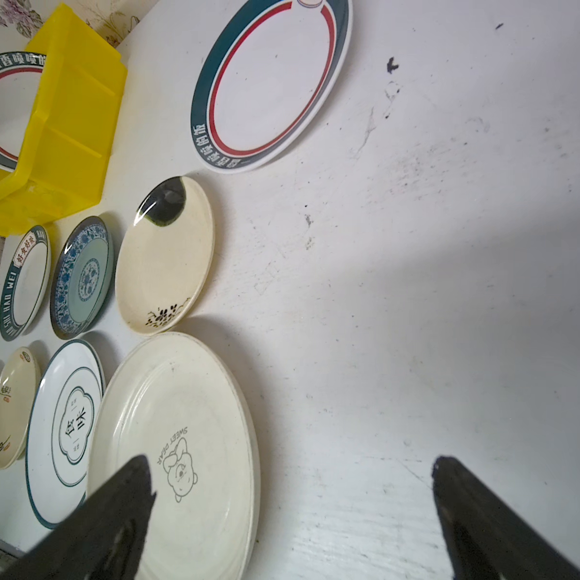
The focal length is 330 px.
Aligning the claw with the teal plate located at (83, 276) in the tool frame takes 10.8 inches to the left and 3.9 inches down.
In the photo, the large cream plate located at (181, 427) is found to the left of the gripper.
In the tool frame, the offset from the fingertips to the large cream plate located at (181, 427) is 3.5 inches to the left, 5.4 inches down and 5.4 inches forward.
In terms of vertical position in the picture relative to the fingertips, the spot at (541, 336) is further up.
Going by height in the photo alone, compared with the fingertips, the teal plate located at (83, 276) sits higher.
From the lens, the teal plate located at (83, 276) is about 17.3 inches away.
